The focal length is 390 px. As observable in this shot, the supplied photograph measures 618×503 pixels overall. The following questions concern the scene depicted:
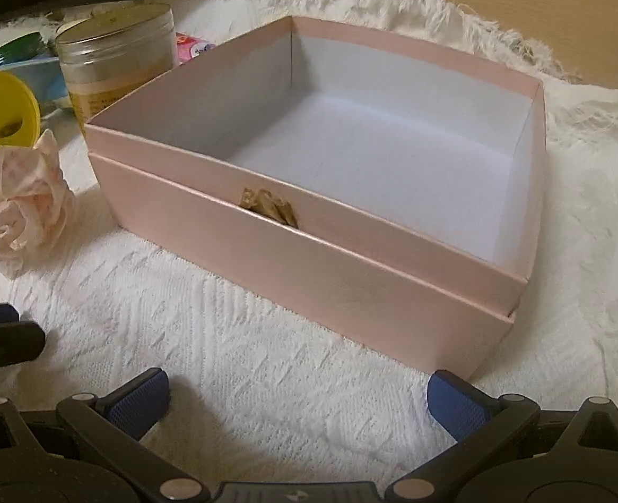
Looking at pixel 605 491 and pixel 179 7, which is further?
pixel 179 7

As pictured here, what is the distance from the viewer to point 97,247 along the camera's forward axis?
189 millimetres

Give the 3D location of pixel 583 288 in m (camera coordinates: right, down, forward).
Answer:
(0.150, 0.017, 0.178)

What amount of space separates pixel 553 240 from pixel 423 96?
13.5 cm

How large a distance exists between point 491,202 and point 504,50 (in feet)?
0.543

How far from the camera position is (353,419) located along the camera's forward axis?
0.446 ft

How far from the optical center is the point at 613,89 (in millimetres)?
256

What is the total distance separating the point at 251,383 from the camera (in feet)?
0.476

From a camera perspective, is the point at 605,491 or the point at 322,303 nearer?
the point at 605,491

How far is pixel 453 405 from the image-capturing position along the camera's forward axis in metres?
0.106

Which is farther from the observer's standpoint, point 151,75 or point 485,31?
point 485,31

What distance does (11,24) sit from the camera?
1.433 feet

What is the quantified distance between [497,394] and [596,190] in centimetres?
18.9

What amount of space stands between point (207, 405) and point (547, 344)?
0.153 m

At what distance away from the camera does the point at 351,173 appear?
0.230m

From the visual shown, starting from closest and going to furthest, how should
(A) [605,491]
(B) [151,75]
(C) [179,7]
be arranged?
(A) [605,491] → (B) [151,75] → (C) [179,7]

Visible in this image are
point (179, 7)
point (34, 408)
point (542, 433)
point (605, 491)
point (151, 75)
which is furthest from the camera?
point (179, 7)

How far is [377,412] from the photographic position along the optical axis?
0.138 meters

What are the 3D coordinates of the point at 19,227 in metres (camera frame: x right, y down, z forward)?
(-0.146, -0.015, 0.160)

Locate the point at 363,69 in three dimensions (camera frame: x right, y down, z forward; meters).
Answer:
(0.041, -0.135, 0.271)

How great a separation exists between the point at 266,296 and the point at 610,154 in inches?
11.64

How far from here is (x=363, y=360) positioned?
15.2 centimetres

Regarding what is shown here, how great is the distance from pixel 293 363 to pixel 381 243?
64mm
